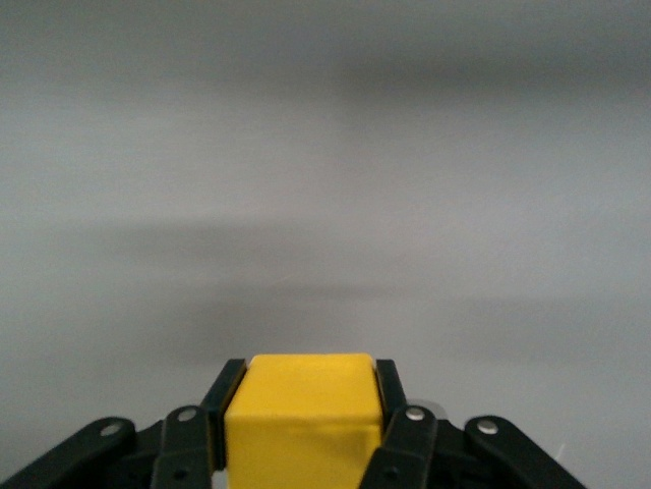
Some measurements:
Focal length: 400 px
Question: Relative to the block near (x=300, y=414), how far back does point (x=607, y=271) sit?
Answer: 194mm.

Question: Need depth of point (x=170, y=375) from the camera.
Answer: 346mm.

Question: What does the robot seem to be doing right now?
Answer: It seems to be holding an object between its gripper fingers.

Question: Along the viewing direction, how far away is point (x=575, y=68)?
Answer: 281mm.

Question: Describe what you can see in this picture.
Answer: A black gripper with silver screws comes in from the bottom edge, with a yellow block-like object between its two fingers. Behind it is a plain, pale grey surface with soft, blurry shadows. Nothing else stands out in the scene.

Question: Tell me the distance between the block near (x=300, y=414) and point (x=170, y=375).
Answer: 272mm.

